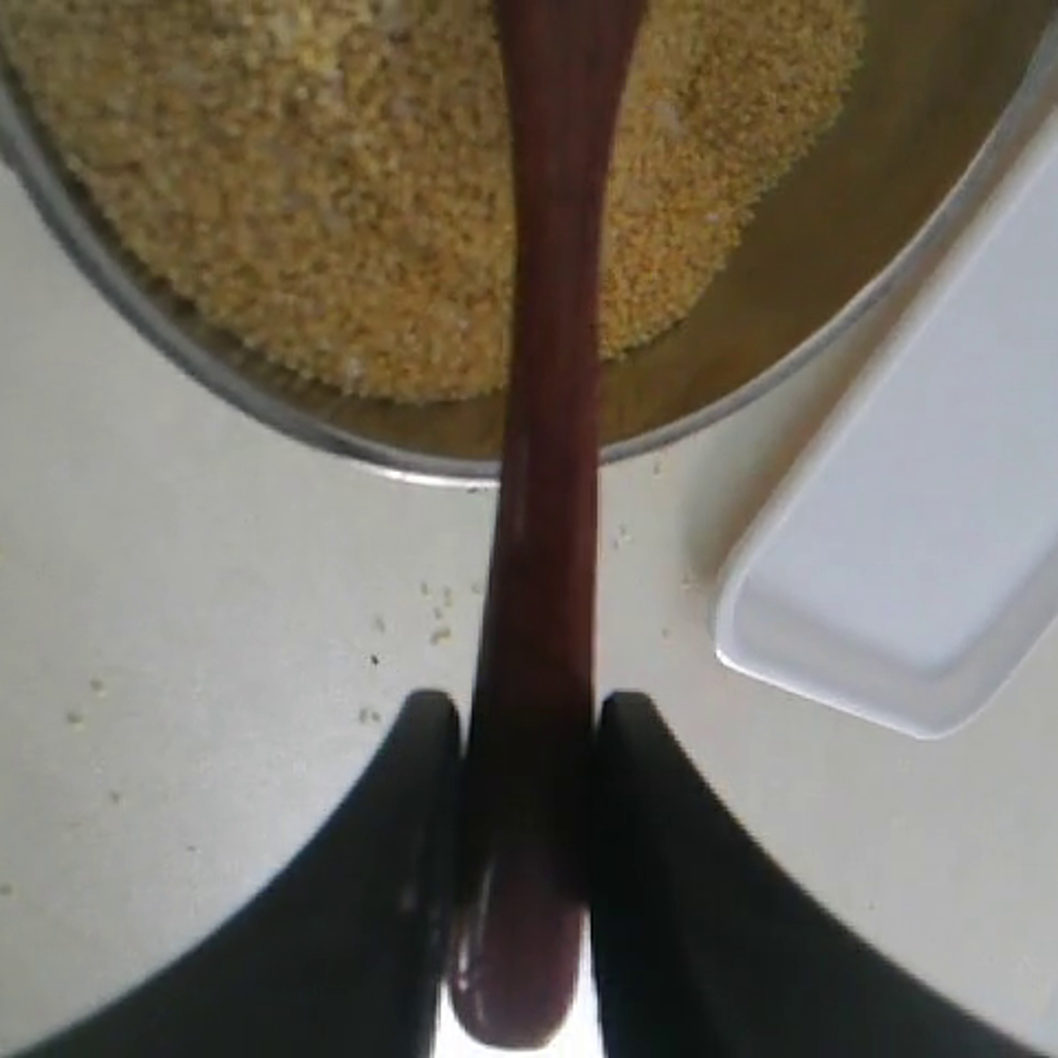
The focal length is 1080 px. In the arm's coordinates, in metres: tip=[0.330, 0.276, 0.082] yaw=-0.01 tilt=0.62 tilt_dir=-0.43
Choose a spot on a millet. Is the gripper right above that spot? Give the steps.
Millet: at (274, 199)
Where the gripper would land: (238, 420)
Offset right in the picture ≈ -0.009 m (measured parallel to the ground, though from here the point appears right of the landing spot)
Offset up in the picture ≈ 0.055 m
Picture right, in the arm's axes = (cos(yaw), sin(yaw)) = (cos(-0.01), sin(-0.01)) = (1.000, -0.010)
Picture up, in the arm's axes = (-sin(yaw), cos(yaw)) = (0.010, 1.000)
Move = offset right × picture right + offset up × picture up = -0.009 × (1.000, -0.010) + 0.055 × (0.010, 1.000) = (-0.008, 0.055) m
New position = tip + move = (0.330, 0.276) + (-0.008, 0.055) = (0.322, 0.331) m
Distance to move = √((-0.008)² + 0.055²) = 0.056 m
Lined up (within 0.02 m)? 0.056 ≥ 0.02, so no
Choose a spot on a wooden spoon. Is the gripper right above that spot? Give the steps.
Wooden spoon: at (545, 441)
Where the gripper would land: (238, 420)
Offset right in the picture ≈ 0.005 m
Offset up in the picture ≈ 0.038 m
Picture right, in the arm's axes = (cos(yaw), sin(yaw)) = (cos(-0.01), sin(-0.01)) = (1.000, -0.010)
Picture up, in the arm's axes = (-sin(yaw), cos(yaw)) = (0.010, 1.000)
Move = offset right × picture right + offset up × picture up = 0.005 × (1.000, -0.010) + 0.038 × (0.010, 1.000) = (0.005, 0.038) m
New position = tip + move = (0.330, 0.276) + (0.005, 0.038) = (0.335, 0.314) m
Distance to move = √(0.005² + 0.038²) = 0.038 m
Lined up (within 0.02 m)? 0.038 ≥ 0.02, so no
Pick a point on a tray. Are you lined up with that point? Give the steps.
Tray: at (1026, 488)
Where the gripper would land: (238, 420)
Offset right in the picture ≈ 0.248 m
Offset up in the picture ≈ -0.102 m
Picture right, in the arm's axes = (cos(yaw), sin(yaw)) = (cos(-0.01), sin(-0.01)) = (1.000, -0.010)
Picture up, in the arm's axes = (-sin(yaw), cos(yaw)) = (0.010, 1.000)
Move = offset right × picture right + offset up × picture up = 0.248 × (1.000, -0.010) + (-0.102) × (0.010, 1.000) = (0.247, -0.104) m
New position = tip + move = (0.330, 0.276) + (0.247, -0.104) = (0.577, 0.172) m
Distance to move = √(0.247² + (-0.104)²) = 0.268 m
Lined up (within 0.02 m)? 0.268 ≥ 0.02, so no
